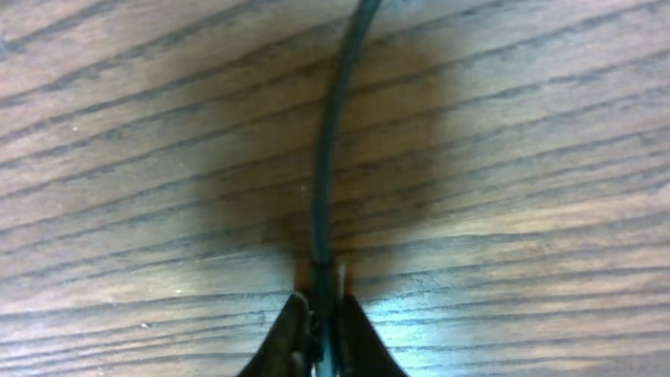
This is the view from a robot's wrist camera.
What's the camera depth reading for pixel (193,285)? (Unit: inches)

About 3.9 in

From the viewpoint of this shot, is pixel (552,325) under 5.6 in away? Reply YES or NO.

YES

Looking at this photo, what's the depth of pixel (43,222)? (Unit: inches)

About 3.7 in

How long would a straight line from pixel (43,222) to pixel (599,211) be? (Unit: inches)

About 5.9 in

depth from camera for pixel (599,211)
(Unit: inches)

About 3.4 in

depth of pixel (126,130)
(Unit: inches)

About 3.3 in

Checking: how far is pixel (229,224) from my camera right now? (Unit: inches)

About 3.6 in

Camera-to-pixel (116,194) range? (Unit: inches)

About 3.5 in

